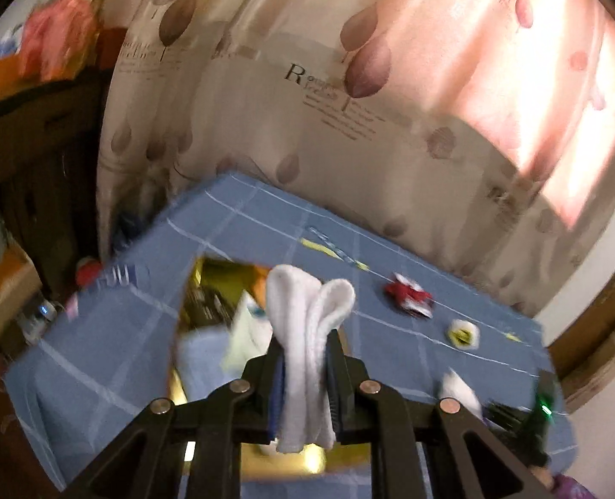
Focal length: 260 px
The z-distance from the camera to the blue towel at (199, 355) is 0.205 meters.
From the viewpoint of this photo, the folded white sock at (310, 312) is 0.118 meters away.
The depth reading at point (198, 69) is 0.444 meters.
